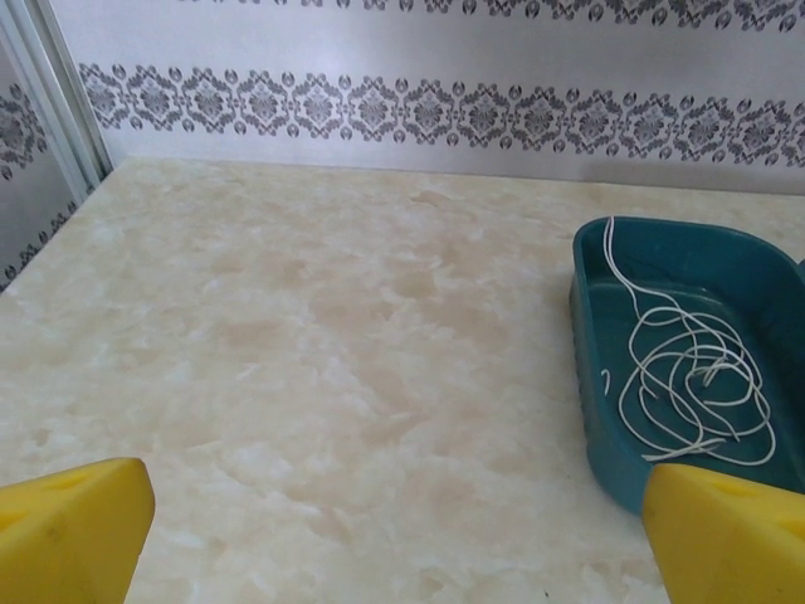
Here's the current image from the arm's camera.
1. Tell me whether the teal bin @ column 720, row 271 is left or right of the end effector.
right
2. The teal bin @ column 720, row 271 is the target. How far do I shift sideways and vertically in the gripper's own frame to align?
right: 27 cm, down: 8 cm
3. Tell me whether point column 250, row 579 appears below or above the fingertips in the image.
below
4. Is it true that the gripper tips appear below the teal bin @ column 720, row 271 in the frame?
yes
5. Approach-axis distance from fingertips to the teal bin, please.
32 cm
